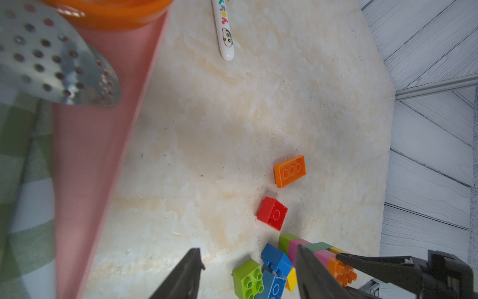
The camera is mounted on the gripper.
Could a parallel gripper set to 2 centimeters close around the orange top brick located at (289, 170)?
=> no
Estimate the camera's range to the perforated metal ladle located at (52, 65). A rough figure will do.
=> 7 centimeters
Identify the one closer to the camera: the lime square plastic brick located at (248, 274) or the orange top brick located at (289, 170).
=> the lime square plastic brick
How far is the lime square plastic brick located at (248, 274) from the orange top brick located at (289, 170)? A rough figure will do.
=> 14 centimeters
